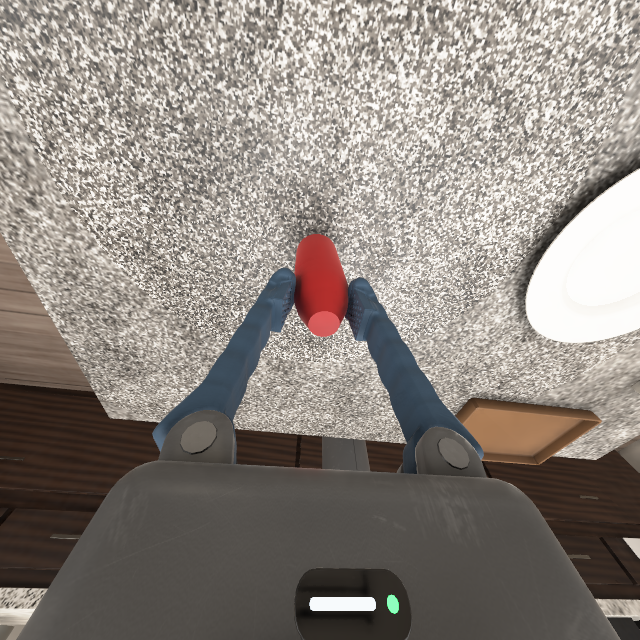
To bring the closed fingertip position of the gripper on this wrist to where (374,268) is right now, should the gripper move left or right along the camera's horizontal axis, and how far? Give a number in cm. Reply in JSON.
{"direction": "right", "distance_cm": 6.7}

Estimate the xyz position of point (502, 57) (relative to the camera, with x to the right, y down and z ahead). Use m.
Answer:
(0.147, -0.212, 0.186)

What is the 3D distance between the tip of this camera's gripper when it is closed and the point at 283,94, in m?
0.177

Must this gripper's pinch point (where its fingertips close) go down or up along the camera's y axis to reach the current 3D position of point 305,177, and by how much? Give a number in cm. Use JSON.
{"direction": "up", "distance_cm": 12.3}

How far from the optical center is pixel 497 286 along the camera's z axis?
0.301 metres

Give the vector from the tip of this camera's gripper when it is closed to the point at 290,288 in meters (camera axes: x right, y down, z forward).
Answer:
(-0.020, -0.001, -0.019)

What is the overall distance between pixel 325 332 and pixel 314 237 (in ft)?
0.396

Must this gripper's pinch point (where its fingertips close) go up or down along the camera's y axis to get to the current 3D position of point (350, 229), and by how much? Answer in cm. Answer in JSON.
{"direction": "up", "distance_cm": 8.2}

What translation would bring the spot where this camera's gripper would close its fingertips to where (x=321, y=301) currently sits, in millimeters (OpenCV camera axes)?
(1, 9, -31)

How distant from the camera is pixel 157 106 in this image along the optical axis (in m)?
0.202

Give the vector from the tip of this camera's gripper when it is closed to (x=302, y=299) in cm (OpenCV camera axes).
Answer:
(-1.2, 0.7, -2.3)

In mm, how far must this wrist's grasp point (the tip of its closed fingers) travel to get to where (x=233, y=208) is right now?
154

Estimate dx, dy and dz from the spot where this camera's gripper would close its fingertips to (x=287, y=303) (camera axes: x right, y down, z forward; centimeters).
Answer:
(-2.3, 0.9, -1.8)

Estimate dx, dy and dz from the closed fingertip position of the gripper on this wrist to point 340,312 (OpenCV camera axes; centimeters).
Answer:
(1.3, 1.6, -2.8)

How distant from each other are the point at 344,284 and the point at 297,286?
0.034 metres

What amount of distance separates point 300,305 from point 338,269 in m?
0.045

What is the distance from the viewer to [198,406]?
0.075m

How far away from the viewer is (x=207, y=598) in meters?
0.036

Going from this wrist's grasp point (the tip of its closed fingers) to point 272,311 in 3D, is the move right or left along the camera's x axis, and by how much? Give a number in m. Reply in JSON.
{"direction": "left", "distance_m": 0.029}

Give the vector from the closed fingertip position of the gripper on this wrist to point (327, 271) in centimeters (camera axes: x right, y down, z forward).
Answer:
(0.5, -1.4, -1.2)
